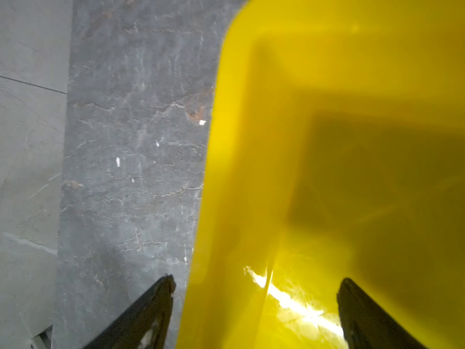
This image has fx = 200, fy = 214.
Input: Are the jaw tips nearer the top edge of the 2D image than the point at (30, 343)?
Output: Yes.
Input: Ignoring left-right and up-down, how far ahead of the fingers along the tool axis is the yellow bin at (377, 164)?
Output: Roughly 3.0 centimetres ahead of the tips.
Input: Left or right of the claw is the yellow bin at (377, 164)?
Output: Easy: right.
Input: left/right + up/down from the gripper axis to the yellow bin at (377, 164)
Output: Go 6.3 centimetres to the right and 4.6 centimetres up.
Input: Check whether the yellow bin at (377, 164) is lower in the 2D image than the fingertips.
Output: No.
